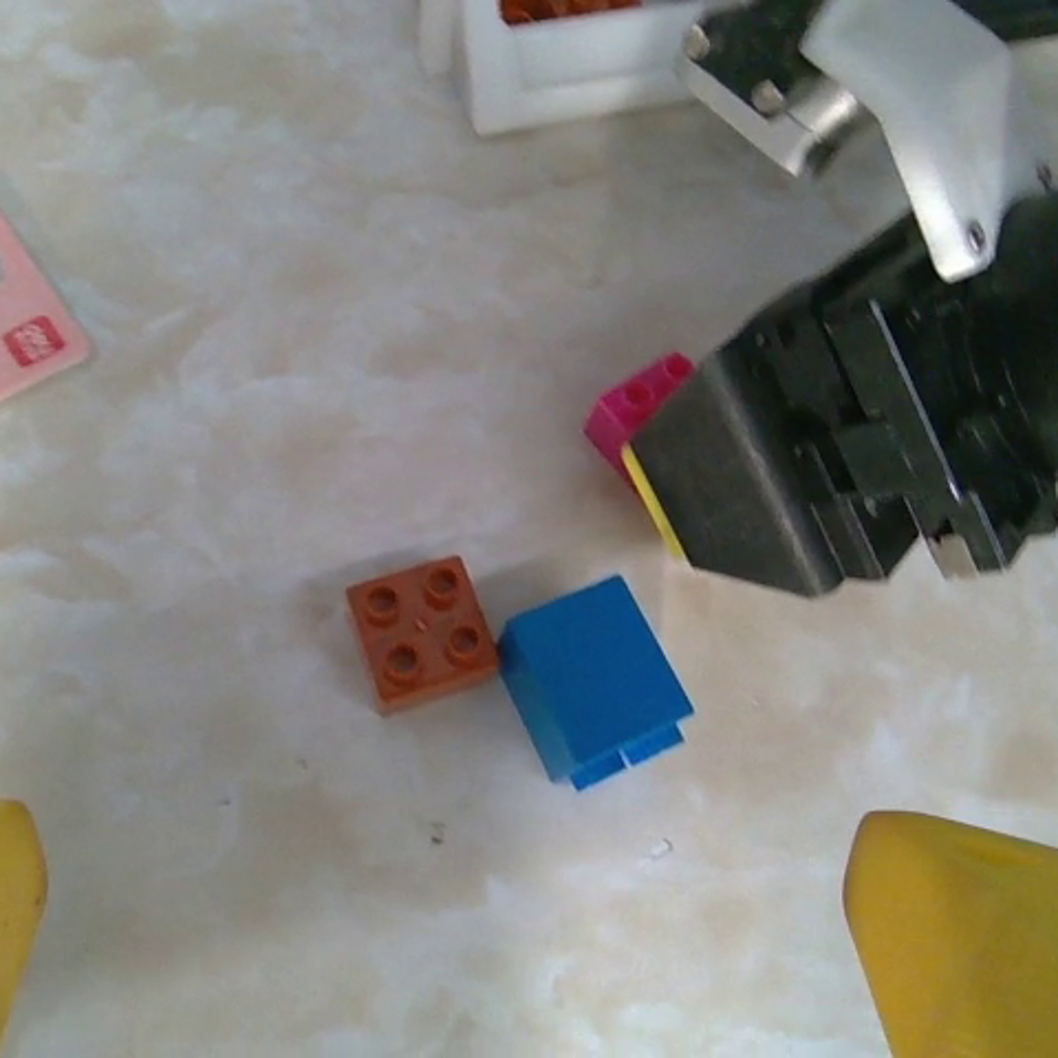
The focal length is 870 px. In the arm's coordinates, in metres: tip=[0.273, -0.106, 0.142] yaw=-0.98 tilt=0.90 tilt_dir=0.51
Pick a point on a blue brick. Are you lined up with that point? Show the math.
Blue brick: pixel (596, 686)
Where the gripper would land if it went straight down: (390, 902)
Gap right in the picture ≈ 0.045 m
Gap up in the picture ≈ 0.046 m
Picture right, in the arm's axes = (cos(yaw), sin(yaw)) = (cos(-0.98), sin(-0.98)) = (0.557, -0.830)
Picture up, in the arm's axes = (-sin(yaw), cos(yaw)) = (0.830, 0.557)
Move = gap right × picture right + gap up × picture up = 0.045 × (0.557, -0.830) + 0.046 × (0.830, 0.557) = (0.063, -0.012) m
New position = tip + move = (0.273, -0.106) + (0.063, -0.012) = (0.336, -0.118) m
Length of the move = √(0.063² + (-0.012)²) = 0.064 m
Lined up (within 0.02 m)? 0.064 ≥ 0.02, so no
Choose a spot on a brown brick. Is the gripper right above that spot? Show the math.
Brown brick: pixel (426, 631)
Where the gripper would land if it went straight down: (390, 902)
Gap right in the picture ≈ 0.007 m
Gap up in the picture ≈ 0.062 m
Picture right, in the arm's axes = (cos(yaw), sin(yaw)) = (cos(-0.98), sin(-0.98)) = (0.557, -0.830)
Picture up, in the arm's axes = (-sin(yaw), cos(yaw)) = (0.830, 0.557)
Move = gap right × picture right + gap up × picture up = 0.007 × (0.557, -0.830) + 0.062 × (0.830, 0.557) = (0.055, 0.029) m
New position = tip + move = (0.273, -0.106) + (0.055, 0.029) = (0.328, -0.077) m
Length of the move = √(0.055² + 0.029²) = 0.062 m
Lined up (within 0.02 m)? 0.062 ≥ 0.02, so no
